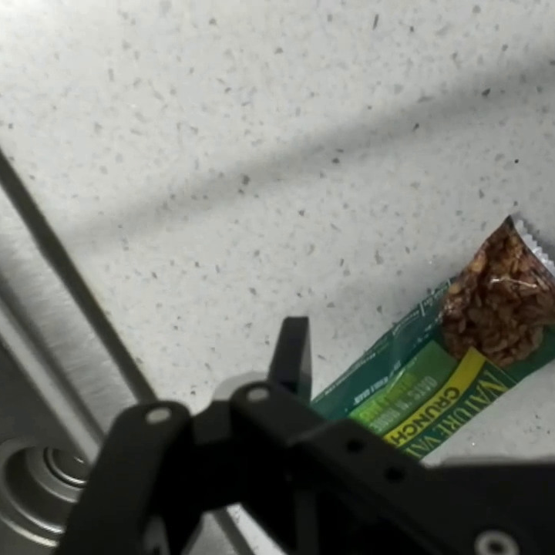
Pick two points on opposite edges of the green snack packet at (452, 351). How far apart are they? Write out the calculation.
True span ≈ 4.1 cm
Opposite edges: (413, 309), (496, 398)
Span in pixels = √((496 - 413)² + (398 - 309)²) = 122 px
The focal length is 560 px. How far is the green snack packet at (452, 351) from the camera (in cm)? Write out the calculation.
Distance = focal length · true span / span in pixels = 560 · 4.1 / 122 = 18.8 cm
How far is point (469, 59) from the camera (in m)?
0.167
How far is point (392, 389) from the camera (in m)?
0.189
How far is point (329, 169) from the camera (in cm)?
18.4
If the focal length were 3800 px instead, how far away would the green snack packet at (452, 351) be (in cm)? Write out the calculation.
Distance = focal length · true span / span in pixels = 3800 · 4.1 / 122 = 127.7 cm
